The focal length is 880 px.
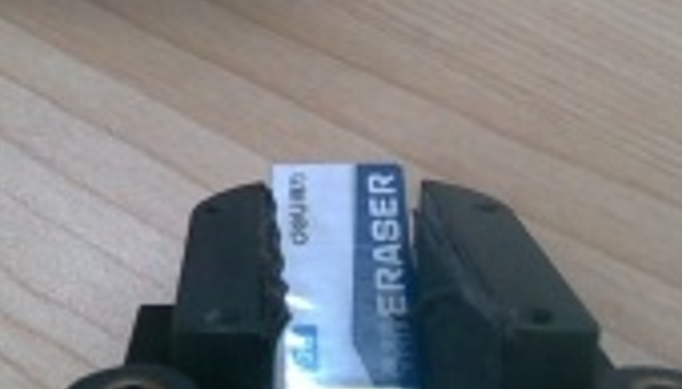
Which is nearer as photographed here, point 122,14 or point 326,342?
point 326,342

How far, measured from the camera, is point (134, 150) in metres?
0.127

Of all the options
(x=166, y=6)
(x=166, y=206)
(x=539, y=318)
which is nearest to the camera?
(x=539, y=318)

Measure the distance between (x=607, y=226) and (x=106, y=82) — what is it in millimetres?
77

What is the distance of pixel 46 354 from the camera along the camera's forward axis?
0.109 metres

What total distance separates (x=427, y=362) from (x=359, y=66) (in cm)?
6.5

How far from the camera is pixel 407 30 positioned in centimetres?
14.2

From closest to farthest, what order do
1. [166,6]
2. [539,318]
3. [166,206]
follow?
[539,318] → [166,206] → [166,6]

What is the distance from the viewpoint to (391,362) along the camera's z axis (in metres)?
0.085

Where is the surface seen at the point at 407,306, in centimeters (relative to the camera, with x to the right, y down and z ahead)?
(0.6, 1.1, 8.8)

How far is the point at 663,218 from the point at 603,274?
0.043 ft

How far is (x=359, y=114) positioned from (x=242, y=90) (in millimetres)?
18

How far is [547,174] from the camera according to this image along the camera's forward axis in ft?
0.418

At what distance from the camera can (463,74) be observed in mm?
137

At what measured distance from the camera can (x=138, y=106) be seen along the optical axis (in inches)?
5.18

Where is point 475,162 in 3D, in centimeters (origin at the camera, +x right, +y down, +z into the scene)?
(1.9, -0.5, 12.8)

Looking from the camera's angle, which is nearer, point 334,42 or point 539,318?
point 539,318

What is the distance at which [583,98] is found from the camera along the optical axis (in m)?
0.135

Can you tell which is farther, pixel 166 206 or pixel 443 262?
pixel 166 206

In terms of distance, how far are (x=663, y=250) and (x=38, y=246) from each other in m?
0.085

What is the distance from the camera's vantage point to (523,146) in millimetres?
130

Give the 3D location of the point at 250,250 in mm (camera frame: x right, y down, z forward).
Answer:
(-9, 5, 83)

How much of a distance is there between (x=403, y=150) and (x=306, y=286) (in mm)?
45
